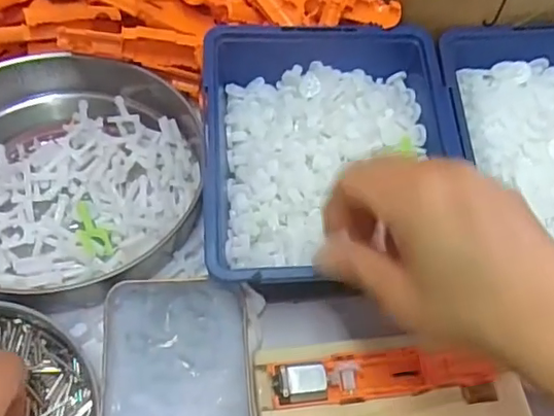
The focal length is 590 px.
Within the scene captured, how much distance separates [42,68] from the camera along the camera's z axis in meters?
0.42

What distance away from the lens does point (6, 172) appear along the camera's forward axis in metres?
0.38

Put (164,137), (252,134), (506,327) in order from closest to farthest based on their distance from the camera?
(506,327) → (252,134) → (164,137)

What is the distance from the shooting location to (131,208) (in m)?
0.36

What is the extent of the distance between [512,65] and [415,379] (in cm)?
21.8

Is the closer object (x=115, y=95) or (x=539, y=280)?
(x=539, y=280)

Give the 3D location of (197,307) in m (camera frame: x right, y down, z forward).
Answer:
(-0.046, 0.057, 0.337)

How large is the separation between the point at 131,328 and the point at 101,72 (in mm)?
208

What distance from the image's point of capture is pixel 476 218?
225 mm

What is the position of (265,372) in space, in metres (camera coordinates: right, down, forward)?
(-0.006, 0.085, 0.306)

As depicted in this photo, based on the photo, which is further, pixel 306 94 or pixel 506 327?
pixel 306 94

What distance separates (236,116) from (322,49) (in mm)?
73

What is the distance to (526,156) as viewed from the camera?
37.4 centimetres

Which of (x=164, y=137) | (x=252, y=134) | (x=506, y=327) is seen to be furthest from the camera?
(x=164, y=137)

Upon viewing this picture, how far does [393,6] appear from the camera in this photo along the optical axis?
0.38m

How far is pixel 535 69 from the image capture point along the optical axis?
15.56 inches

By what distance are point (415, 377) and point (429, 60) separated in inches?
7.67

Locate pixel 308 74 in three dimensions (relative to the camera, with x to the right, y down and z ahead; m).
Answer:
(0.020, -0.086, 0.379)

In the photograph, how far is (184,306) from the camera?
33.9 cm

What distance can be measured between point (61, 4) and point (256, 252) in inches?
9.17

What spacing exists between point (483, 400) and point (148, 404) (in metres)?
0.17

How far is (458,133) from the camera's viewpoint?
35.0cm
